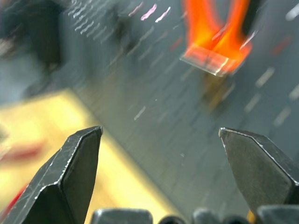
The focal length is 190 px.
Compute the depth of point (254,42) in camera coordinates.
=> 0.145 m
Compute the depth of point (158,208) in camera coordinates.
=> 0.287 m
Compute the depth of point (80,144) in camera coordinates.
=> 0.075 m
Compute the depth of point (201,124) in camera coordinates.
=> 0.208 m
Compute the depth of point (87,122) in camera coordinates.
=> 0.455 m
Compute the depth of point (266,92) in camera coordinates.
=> 0.149 m
